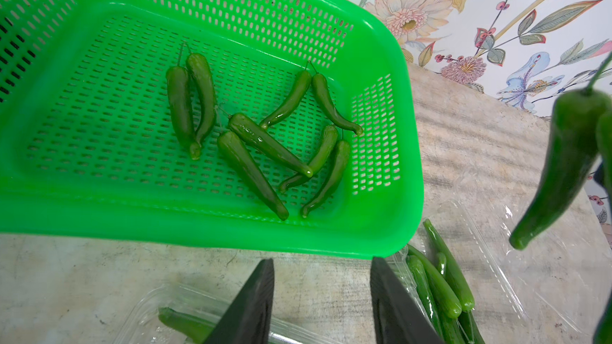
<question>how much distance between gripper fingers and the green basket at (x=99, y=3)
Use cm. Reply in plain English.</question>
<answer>33.4 centimetres away.</answer>
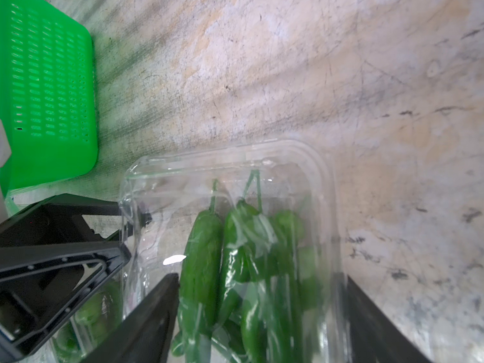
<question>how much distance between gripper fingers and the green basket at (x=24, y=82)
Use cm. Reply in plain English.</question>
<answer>30.8 centimetres away.</answer>
